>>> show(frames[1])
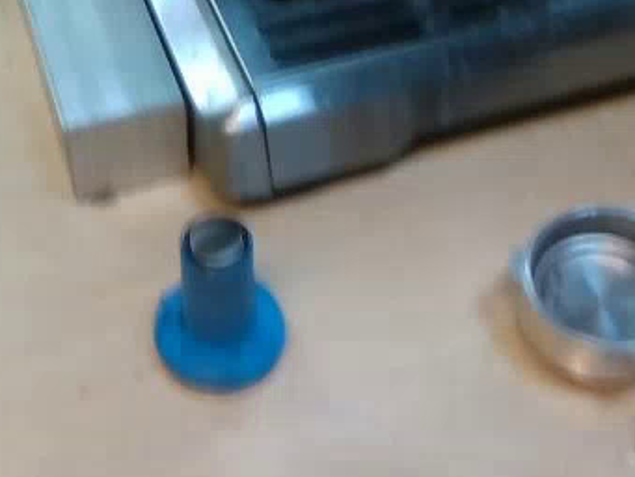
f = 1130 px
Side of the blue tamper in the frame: left.
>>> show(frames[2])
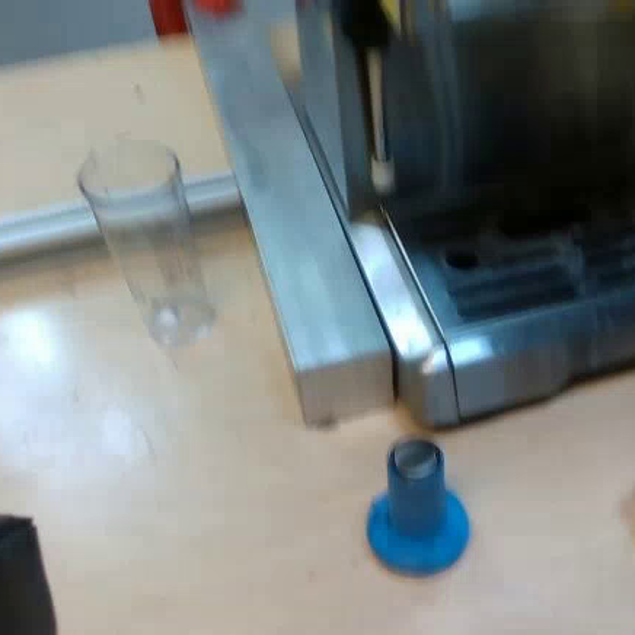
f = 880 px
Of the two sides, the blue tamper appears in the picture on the right.
